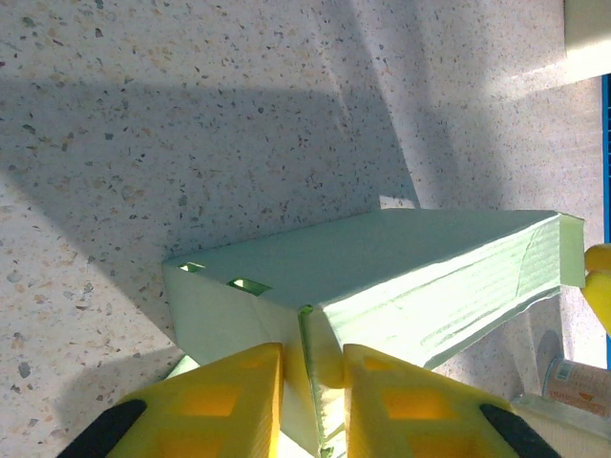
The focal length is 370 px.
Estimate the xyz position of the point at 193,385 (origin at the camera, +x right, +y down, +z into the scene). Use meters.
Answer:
(-0.021, 0.030, 0.069)

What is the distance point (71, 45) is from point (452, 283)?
164 mm

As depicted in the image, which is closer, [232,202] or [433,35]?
[232,202]

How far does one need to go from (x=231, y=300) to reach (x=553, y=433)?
1.233 feet

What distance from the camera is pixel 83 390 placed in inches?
5.66

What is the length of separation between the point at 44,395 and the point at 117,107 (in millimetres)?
114

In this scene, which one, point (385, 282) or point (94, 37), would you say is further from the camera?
point (94, 37)

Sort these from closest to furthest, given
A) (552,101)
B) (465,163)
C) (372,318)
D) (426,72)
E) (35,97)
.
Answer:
1. (372,318)
2. (35,97)
3. (426,72)
4. (465,163)
5. (552,101)

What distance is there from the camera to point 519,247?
14.7cm

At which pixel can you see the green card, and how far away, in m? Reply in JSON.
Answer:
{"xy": [382, 277], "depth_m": 0.104}

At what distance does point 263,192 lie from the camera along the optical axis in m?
0.193

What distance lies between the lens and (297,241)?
168 millimetres

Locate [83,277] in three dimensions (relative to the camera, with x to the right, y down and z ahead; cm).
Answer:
(-8.6, 1.9, 14.3)

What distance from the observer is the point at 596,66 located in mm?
469

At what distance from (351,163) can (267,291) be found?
0.479 ft

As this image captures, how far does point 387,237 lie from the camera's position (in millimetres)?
159

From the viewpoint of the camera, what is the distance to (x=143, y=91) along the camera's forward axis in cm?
15.6

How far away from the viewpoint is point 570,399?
0.405m
